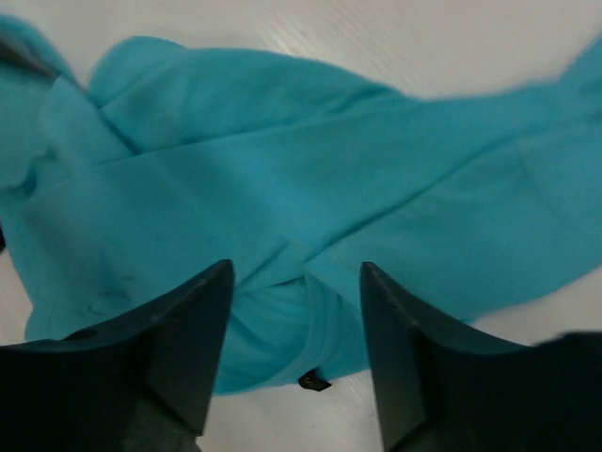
Calculate the distance from the small dark tag at (310,381) to pixel (293,213). Answer in centimetres. Round it. Number only.
11
How far does the camera sit from pixel (546,173), in centimetres? Round it. Number only.
21
i need the depth for the small dark tag at (310,381)
Answer in centimetres. Round it. Number only.
25
how far away is pixel (271,93) from pixel (255,56)
Answer in centimetres. Round it. Number only.
3
Along the viewing direction, how far away is pixel (293,213), in centimetres? Round it. Number only.
25
how far is pixel (546,173) from pixel (181,64) in real life
Answer in centimetres. Round it. Number only.
25
Give me the depth of pixel (334,29). Answer in centimetres. Round it. Number only.
23
For this image, determine the depth of pixel (271,93). Answer in centimetres. Round it. Number only.
25
